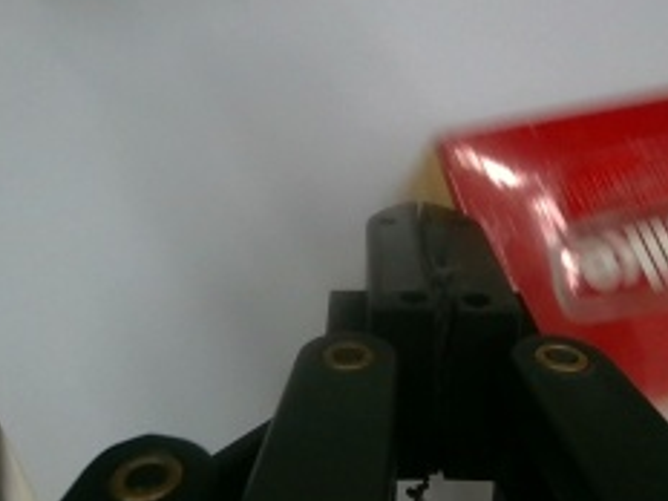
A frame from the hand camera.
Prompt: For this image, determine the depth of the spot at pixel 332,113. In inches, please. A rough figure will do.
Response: 7in

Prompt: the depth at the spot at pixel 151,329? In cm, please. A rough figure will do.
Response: 14cm

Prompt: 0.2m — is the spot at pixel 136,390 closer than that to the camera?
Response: yes

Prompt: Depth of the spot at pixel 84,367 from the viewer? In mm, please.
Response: 137mm

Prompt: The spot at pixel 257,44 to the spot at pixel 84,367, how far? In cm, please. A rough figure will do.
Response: 10cm

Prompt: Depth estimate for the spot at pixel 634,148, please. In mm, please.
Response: 151mm

